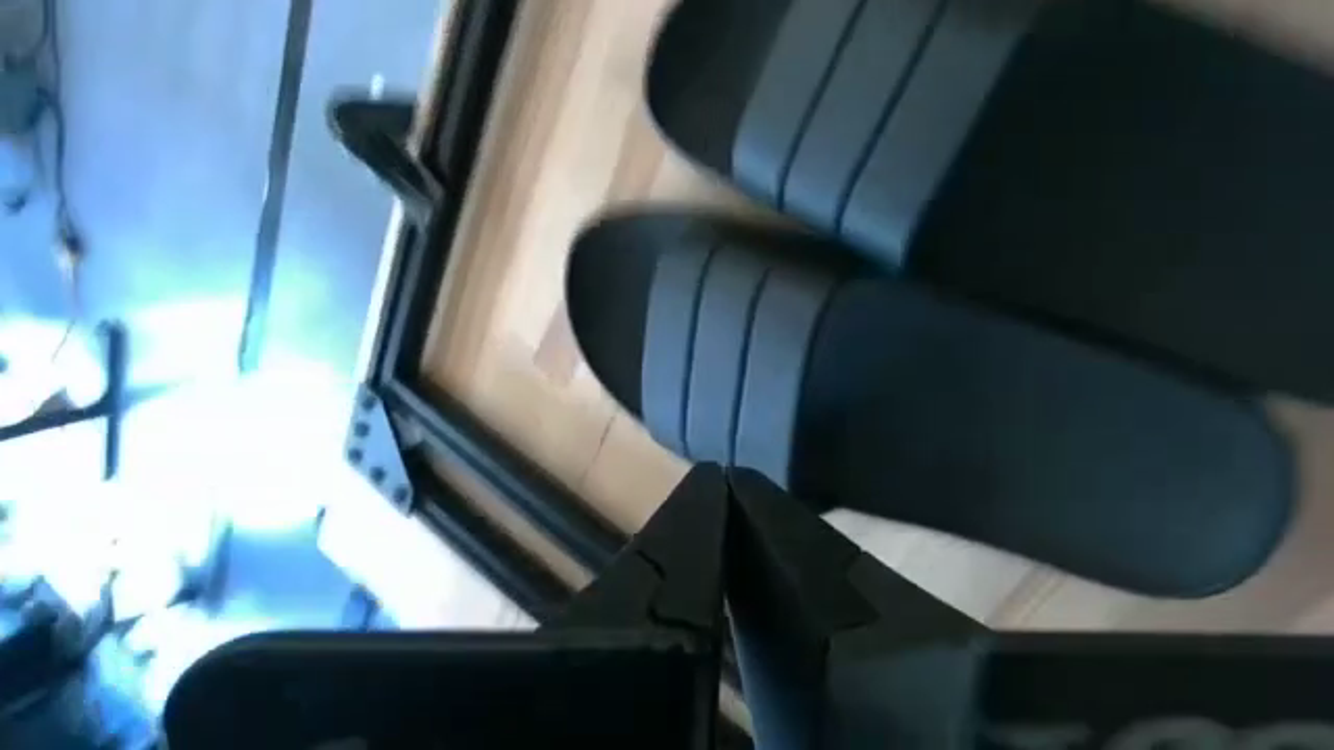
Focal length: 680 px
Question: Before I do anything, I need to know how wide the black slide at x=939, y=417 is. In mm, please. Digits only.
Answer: 75

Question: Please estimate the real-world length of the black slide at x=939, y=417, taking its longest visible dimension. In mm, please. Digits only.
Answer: 266

